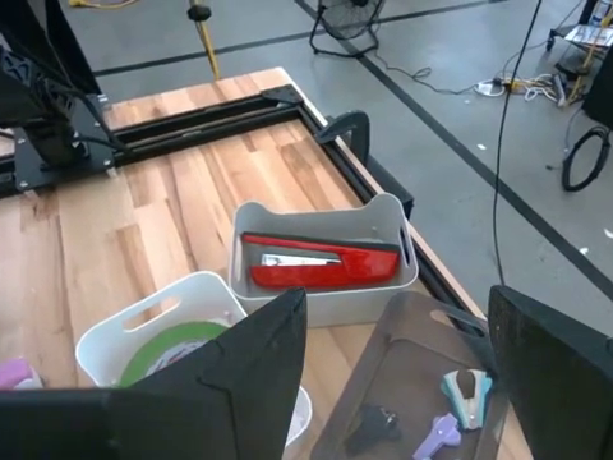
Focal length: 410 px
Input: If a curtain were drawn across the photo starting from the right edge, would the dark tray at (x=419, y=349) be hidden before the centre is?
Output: yes
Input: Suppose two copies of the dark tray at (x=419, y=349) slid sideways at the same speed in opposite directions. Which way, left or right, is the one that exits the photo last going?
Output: left
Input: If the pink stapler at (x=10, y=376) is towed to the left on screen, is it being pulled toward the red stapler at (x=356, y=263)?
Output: no
